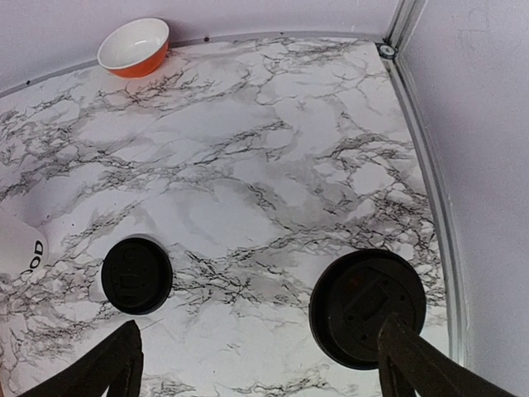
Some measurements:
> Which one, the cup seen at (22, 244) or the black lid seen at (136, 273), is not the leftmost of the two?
the black lid
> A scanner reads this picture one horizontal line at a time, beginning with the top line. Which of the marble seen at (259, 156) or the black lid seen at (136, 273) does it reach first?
the marble
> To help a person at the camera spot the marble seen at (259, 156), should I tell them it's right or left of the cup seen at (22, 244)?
right
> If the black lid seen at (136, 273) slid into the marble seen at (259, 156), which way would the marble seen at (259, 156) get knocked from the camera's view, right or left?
right
